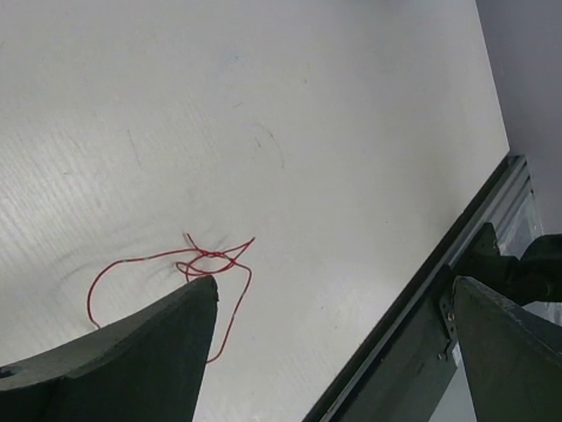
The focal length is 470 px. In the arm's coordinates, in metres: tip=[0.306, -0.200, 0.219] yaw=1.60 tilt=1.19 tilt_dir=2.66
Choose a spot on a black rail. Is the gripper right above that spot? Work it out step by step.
Black rail: pixel (407, 356)
Spot straight below the gripper: (75, 274)
Offset right in the picture ~ 0.364 m
Offset up in the picture ~ -0.102 m
Picture right, in the arm's axes = (cos(yaw), sin(yaw)) = (cos(1.60), sin(1.60)) = (-0.029, 1.000)
Picture up, in the arm's axes = (-sin(yaw), cos(yaw)) = (-1.000, -0.029)
Move = offset right * picture right + offset up * picture up = 0.364 * (-0.029, 1.000) + (-0.102) * (-1.000, -0.029) = (0.091, 0.367) m
New position = tip + move = (0.306, -0.200) + (0.091, 0.367) = (0.397, 0.167) m
Length of the move = sqrt(0.091**2 + 0.367**2) = 0.378 m
Lined up (within 0.02 m)? 0.378 >= 0.02, so no
